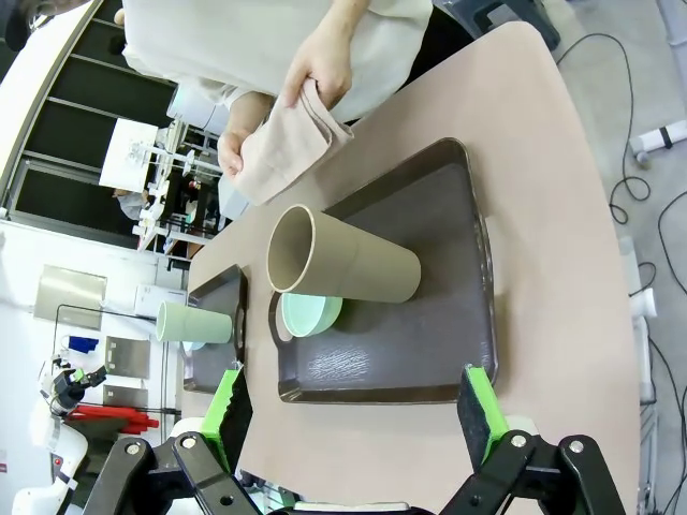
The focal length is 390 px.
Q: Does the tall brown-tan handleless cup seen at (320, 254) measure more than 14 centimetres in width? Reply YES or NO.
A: NO
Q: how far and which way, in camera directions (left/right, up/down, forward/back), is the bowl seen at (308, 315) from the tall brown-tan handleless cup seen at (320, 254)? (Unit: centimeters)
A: left by 3.2 / down by 7.9 / forward by 20.3
